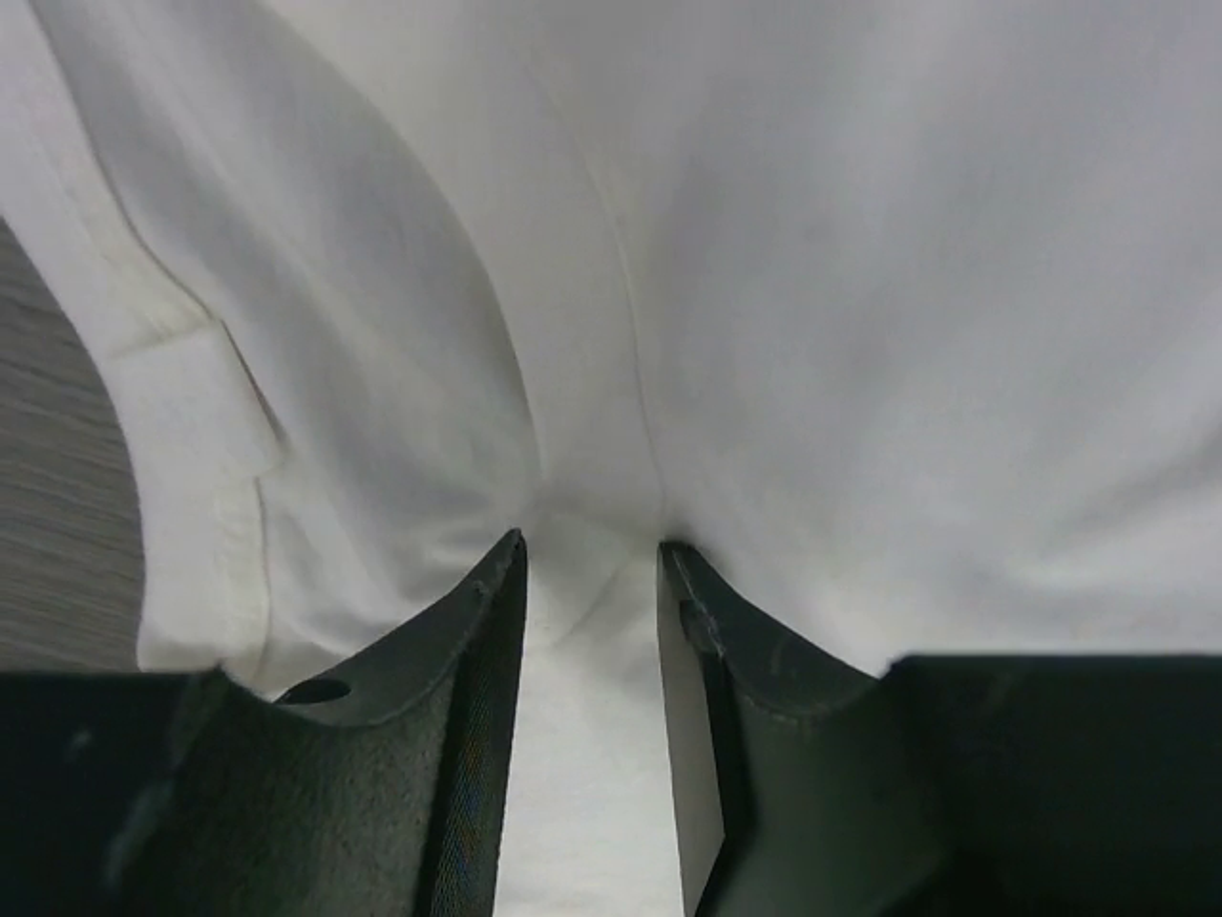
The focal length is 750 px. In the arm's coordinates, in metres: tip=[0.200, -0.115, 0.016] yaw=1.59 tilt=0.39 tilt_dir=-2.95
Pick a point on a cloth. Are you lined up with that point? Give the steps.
Cloth: at (821, 291)
Spot straight below the gripper: (597, 540)
Error right in the image: about 0.038 m
Error up in the image: about 0.053 m
Image right, in the arm's axes = (cos(yaw), sin(yaw)) = (cos(1.59), sin(1.59)) = (-0.019, 1.000)
Image up, in the arm's axes = (-sin(yaw), cos(yaw)) = (-1.000, -0.019)
Move = error right * image right + error up * image up = 0.038 * (-0.019, 1.000) + 0.053 * (-1.000, -0.019) = (-0.054, 0.037) m
Target = tip + move = (0.200, -0.115) + (-0.054, 0.037) = (0.146, -0.078) m
Distance to move = sqrt((-0.054)^2 + 0.037^2) = 0.065 m
Lined up (within 0.02 m)? 0.065 >= 0.02, so no
